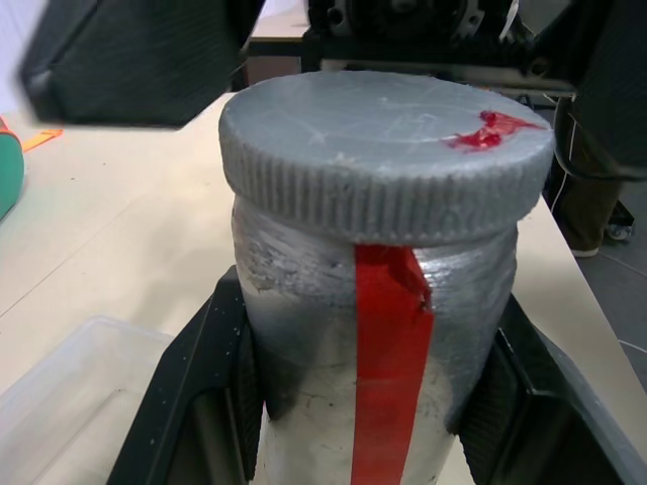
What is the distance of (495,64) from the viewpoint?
0.328ft

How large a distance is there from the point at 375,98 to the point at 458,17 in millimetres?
51

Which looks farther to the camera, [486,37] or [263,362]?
[486,37]

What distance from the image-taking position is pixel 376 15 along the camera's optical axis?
0.099 metres

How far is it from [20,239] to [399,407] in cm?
40.6

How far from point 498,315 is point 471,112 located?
0.033 m

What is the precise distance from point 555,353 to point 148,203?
1.299 ft

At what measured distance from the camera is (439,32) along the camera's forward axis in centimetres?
10.0

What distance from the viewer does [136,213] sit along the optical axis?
378 mm

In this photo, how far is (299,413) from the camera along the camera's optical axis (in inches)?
2.64

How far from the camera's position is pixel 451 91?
71 millimetres

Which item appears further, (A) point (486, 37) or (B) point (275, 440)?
(A) point (486, 37)

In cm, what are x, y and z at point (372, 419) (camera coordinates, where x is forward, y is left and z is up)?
(6.2, -0.8, -2.8)

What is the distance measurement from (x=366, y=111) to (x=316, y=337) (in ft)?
0.115

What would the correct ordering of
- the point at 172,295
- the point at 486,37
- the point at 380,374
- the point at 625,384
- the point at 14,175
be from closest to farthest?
the point at 380,374, the point at 486,37, the point at 625,384, the point at 172,295, the point at 14,175

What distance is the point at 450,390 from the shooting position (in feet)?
0.205

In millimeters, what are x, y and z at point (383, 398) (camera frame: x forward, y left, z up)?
(60, -9, -23)

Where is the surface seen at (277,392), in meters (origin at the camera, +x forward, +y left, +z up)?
(0.069, 0.008, -0.026)

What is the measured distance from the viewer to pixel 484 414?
66 millimetres

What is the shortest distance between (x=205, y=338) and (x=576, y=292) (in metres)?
0.303

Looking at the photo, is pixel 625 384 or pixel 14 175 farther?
pixel 14 175

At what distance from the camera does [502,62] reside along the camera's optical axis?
0.326ft

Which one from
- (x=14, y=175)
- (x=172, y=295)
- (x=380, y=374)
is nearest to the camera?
(x=380, y=374)
